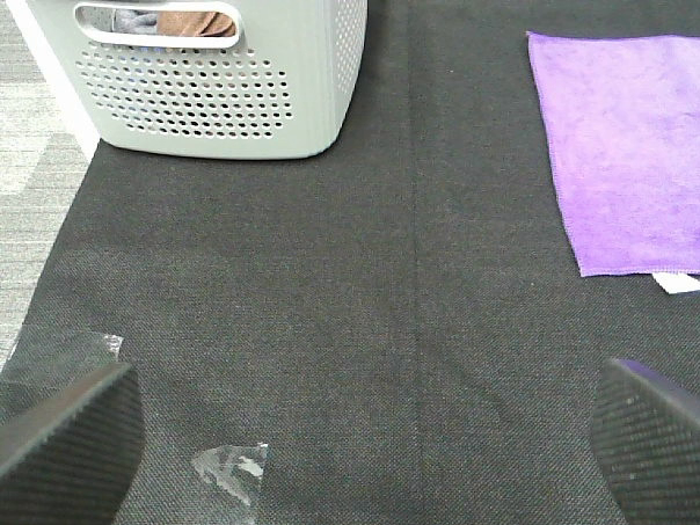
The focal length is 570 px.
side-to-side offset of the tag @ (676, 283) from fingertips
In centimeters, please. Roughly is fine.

21 cm to the right

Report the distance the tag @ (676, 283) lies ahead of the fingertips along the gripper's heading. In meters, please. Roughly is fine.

0.24 m

